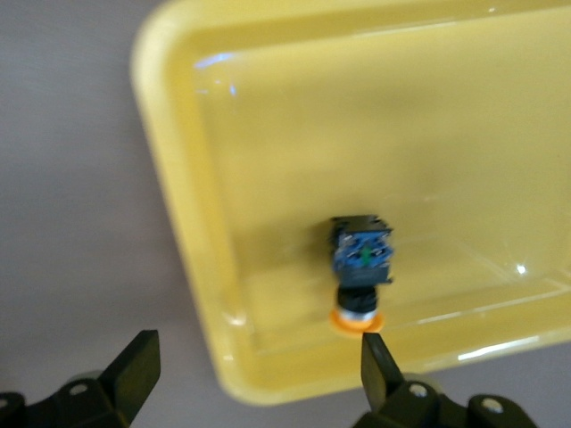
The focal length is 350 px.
alignment move for the yellow tray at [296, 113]? (in inches) Roughly is fine. Say it as you would aloud.
One inch right / five inches up.
How far does the arm still need to advance before the fingertips are even with the yellow tray? (in inches) Roughly is fine. Say it as you would aloud.
Two inches.
